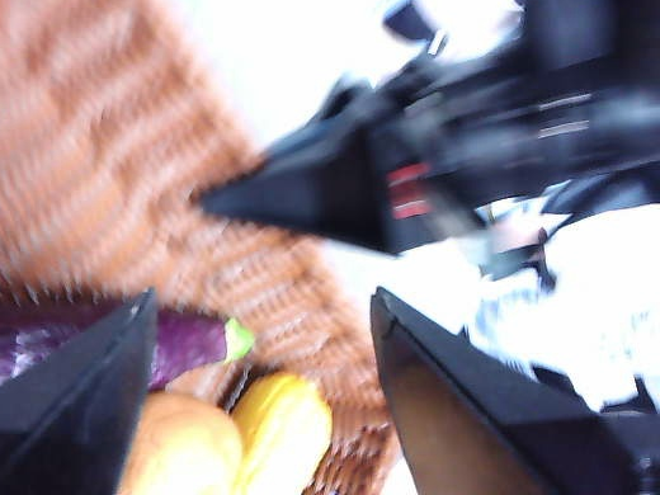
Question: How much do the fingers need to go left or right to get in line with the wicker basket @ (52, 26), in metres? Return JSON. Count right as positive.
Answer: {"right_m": -0.086}

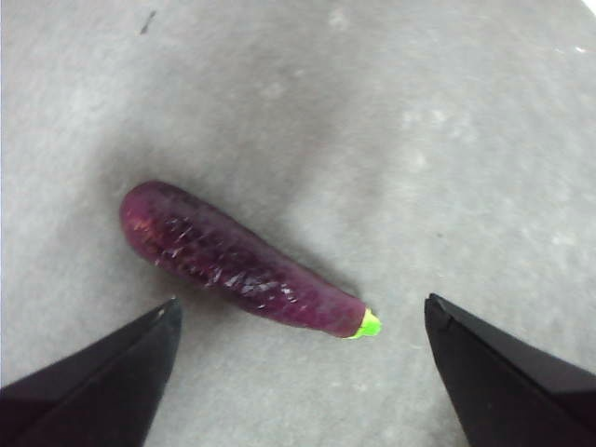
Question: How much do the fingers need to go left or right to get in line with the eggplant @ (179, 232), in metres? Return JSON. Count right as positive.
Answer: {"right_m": -0.061}

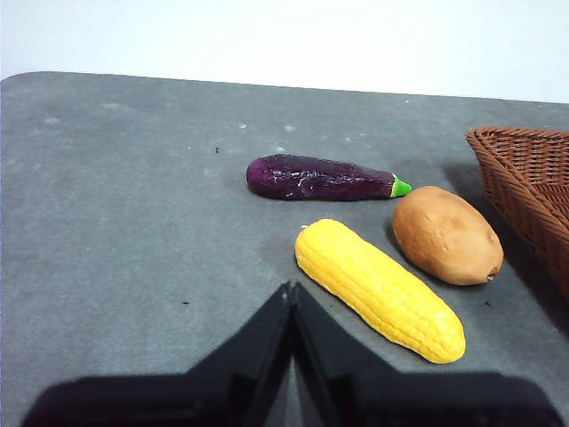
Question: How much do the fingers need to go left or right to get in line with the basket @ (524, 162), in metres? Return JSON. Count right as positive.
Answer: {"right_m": 0.256}

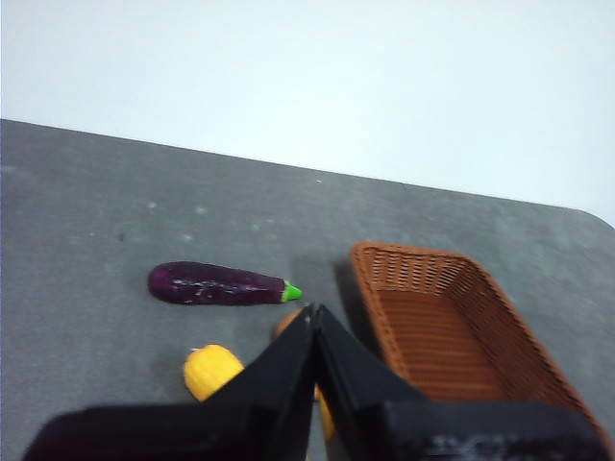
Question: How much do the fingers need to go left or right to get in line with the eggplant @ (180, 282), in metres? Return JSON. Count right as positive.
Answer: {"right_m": -0.138}

